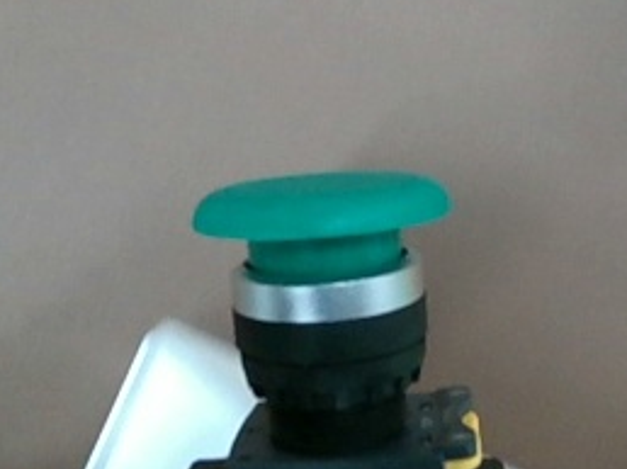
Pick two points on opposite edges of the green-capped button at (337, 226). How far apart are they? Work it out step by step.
Real size ~ 3.3 cm
Opposite edges: (206, 234), (426, 222)
Apparent size = sqrt((426 - 206)**2 + (234 - 222)**2) = 220 px
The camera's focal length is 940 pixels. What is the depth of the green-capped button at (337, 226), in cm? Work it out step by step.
Depth = focal length * real size / apparent size = 940 * 3.3 / 220 = 14.1 cm
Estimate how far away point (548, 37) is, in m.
0.324
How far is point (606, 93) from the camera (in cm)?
32.7
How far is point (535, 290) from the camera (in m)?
0.338
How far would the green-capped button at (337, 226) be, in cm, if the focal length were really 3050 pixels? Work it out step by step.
Depth = focal length * real size / apparent size = 3050 * 3.3 / 220 = 45.8 cm
